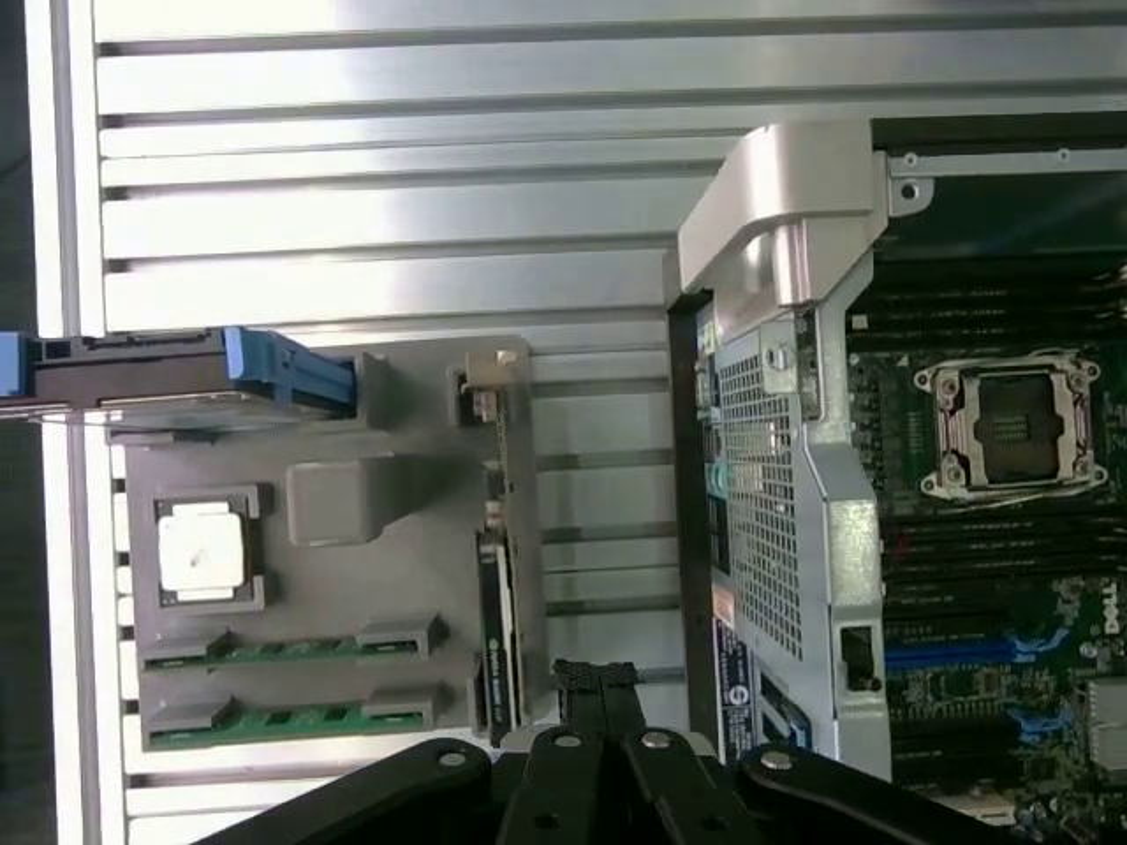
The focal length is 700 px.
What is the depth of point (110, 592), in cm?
37.2
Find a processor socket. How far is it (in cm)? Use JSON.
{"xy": [1011, 414], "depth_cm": 36.5}
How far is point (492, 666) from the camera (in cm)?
29.7
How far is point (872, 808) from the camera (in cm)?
8.8
